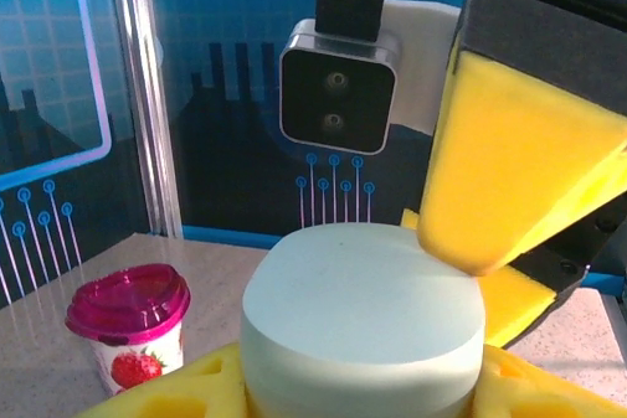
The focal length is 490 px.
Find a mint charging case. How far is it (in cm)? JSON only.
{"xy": [360, 351], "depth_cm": 6.6}
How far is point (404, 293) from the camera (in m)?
0.081
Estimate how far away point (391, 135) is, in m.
0.696
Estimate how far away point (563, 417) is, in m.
0.068
